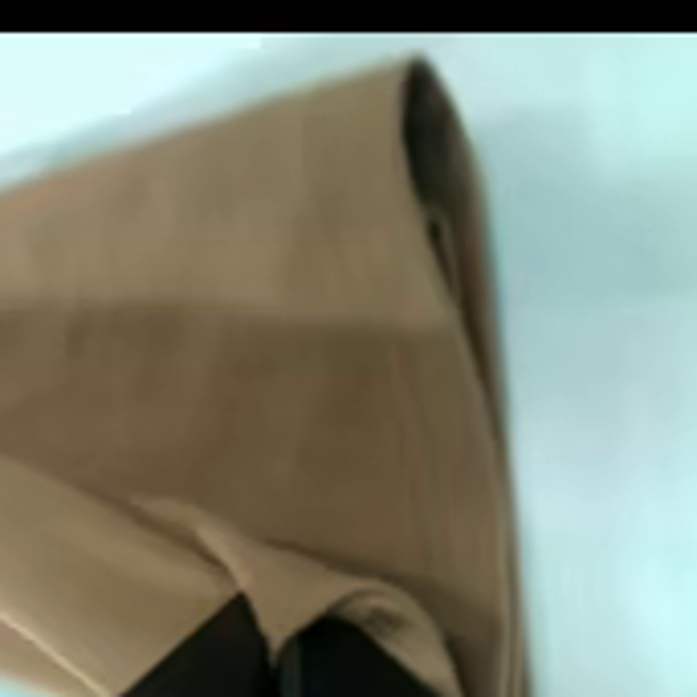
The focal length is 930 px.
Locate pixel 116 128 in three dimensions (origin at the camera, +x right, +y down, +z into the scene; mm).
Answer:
(-61, -58, 247)

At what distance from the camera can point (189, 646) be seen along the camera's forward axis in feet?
0.498

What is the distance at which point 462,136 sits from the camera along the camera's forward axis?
18.5 centimetres

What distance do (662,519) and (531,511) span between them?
27 mm

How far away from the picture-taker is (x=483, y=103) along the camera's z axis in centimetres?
18.1

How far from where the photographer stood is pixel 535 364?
0.185 metres

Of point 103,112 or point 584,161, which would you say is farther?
point 103,112

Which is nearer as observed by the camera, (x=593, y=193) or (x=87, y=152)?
(x=593, y=193)

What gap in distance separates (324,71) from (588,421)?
0.297 feet

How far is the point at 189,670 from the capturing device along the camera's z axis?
0.141 meters

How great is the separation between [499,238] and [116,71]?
117 mm

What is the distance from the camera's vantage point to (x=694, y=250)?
0.530ft

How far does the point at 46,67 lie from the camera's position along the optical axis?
26.1cm

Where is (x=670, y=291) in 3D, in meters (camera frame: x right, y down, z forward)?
(0.054, -0.009, 0.165)

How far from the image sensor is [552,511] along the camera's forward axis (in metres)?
0.191

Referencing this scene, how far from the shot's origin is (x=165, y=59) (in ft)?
0.757

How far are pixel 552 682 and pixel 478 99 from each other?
0.121 meters

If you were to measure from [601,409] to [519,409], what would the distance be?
0.018 metres

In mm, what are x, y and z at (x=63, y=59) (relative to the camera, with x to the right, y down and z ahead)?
(-78, -79, 256)
